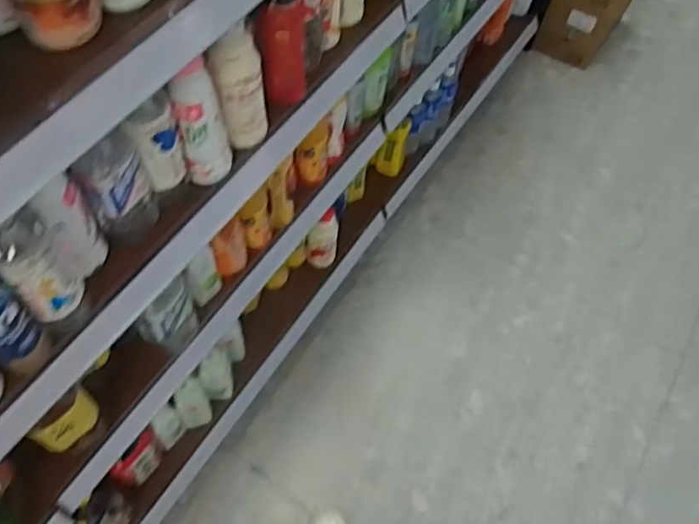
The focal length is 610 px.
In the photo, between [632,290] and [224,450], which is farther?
[632,290]

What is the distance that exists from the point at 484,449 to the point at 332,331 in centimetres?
44.3

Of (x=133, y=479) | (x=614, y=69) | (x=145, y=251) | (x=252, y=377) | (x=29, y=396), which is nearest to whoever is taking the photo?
(x=29, y=396)

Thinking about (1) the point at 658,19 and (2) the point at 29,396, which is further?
(1) the point at 658,19

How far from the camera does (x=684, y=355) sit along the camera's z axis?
1.655 m

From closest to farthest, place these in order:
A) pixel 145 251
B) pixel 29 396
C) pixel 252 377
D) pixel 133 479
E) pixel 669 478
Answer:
pixel 29 396
pixel 145 251
pixel 133 479
pixel 252 377
pixel 669 478

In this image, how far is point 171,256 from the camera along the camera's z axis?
0.781 meters

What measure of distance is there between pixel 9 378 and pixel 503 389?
1201 millimetres

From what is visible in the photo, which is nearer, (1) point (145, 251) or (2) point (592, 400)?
(1) point (145, 251)

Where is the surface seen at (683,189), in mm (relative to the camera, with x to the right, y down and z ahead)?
(974, -225, 1921)

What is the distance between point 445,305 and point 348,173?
0.569 metres

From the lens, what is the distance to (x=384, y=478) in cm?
144.9

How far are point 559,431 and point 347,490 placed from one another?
513 millimetres

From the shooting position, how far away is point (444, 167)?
188.8 cm

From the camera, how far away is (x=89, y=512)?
1080mm

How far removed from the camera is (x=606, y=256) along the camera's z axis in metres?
1.774

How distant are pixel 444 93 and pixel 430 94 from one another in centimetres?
8.5

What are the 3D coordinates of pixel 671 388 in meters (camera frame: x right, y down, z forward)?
(0.771, 0.298, 1.628)

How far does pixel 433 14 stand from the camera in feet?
4.262

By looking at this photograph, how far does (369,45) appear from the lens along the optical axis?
3.272ft

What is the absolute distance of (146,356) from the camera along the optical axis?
991 mm

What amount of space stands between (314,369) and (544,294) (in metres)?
0.652

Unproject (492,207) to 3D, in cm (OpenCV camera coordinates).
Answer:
(40.7, -16.4, 182.6)
